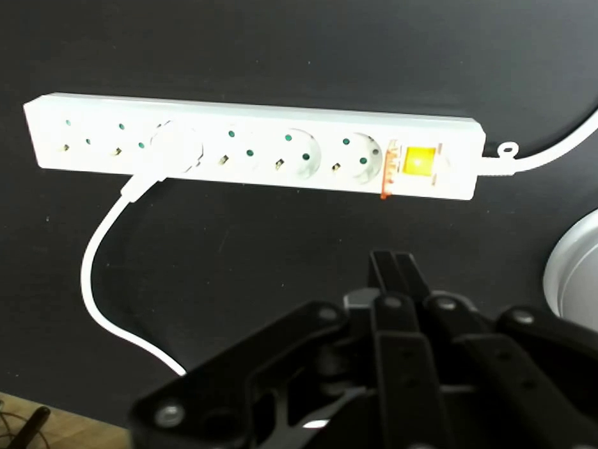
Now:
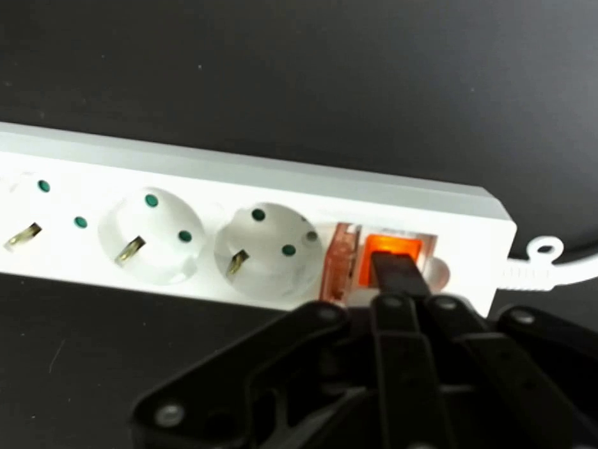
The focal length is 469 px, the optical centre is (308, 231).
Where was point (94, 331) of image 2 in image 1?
[246, 223]
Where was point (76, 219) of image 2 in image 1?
[248, 151]
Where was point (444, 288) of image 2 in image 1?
[449, 172]
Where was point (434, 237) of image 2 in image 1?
[441, 144]
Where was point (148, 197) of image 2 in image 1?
[287, 136]
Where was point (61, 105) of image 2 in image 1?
[233, 89]
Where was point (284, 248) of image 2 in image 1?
[361, 159]
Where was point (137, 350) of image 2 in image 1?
[271, 234]
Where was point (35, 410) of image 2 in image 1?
[209, 278]
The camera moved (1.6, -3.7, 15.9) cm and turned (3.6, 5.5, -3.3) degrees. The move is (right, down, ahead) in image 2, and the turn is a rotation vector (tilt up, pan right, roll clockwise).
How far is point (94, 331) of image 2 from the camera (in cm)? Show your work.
In image 1: (246, 223)
Lens distortion: small
Corrected for the turn = (246, 223) rotated by (-3.6, -5.5, 3.3) degrees = (199, 248)
Shift in x = 199 − 94 = 105 px
Pixels from centre = 199 − 308 = -109 px
Depth = (focal length × move right − pixels from centre × move ahead) ÷ shift = (469 × 1.6 − (-109) × 15.9) ÷ 105 = (750.4 − (-1733.1)) ÷ 105 = 2483.5 ÷ 105 = 23.7 cm
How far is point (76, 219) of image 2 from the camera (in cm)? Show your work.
In image 1: (248, 151)
Lens distortion: small
Corrected for the turn = (248, 151) rotated by (-3.6, -5.5, 3.3) degrees = (206, 175)
Shift in x = 206 − 76 = 130 px
Pixels from centre = 206 − 308 = -102 px
Depth = (focal length × move right − pixels from centre × move ahead) ÷ shift = (469 × 1.6 − (-102) × 15.9) ÷ 130 = (750.4 − (-1621.8)) ÷ 130 = 2372.2 ÷ 130 = 18.2 cm
